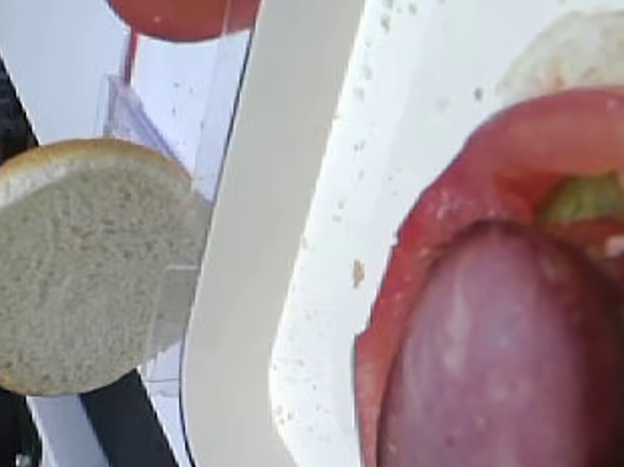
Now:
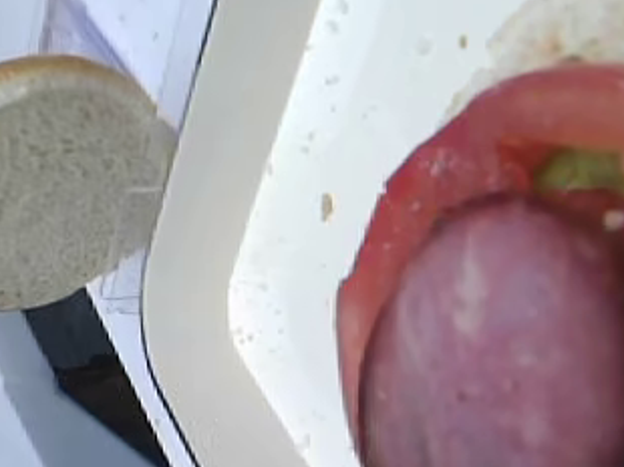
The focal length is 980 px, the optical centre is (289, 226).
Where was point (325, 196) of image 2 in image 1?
[356, 263]
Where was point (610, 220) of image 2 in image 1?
[612, 246]
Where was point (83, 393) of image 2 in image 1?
out of view
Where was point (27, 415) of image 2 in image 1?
out of view
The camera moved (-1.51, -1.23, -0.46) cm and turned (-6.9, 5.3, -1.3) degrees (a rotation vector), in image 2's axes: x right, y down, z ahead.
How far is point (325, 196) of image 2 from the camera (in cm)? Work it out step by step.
Match in image 1: (356, 263)
Lens distortion: small
Corrected for the turn = (356, 263) rotated by (6.9, -5.3, 1.3) degrees = (266, 145)
Parallax in x = 266 − 325 = -59 px
Pixels from centre = 266 − 289 = -23 px
Depth = (focal length × move right − pixels from centre × move ahead) ÷ parallax = (980 × (-1.51) − (-23) × (-0.46)) ÷ (-59) = (-1479.8 − 10.58) ÷ (-59) = -1490.38 ÷ (-59) = 25.3 cm
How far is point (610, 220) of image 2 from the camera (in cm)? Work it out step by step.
Match in image 1: (612, 246)
Lens distortion: small
Corrected for the turn = (612, 246) rotated by (6.9, -5.3, 1.3) degrees = (516, 135)
Parallax in x = 516 − 610 = -94 px
Pixels from centre = 516 − 289 = 227 px
Depth = (focal length × move right − pixels from centre × move ahead) ÷ parallax = (980 × (-1.51) − 227 × (-0.46)) ÷ (-94) = (-1479.8 − (-104.42)) ÷ (-94) = -1375.38 ÷ (-94) = 14.6 cm
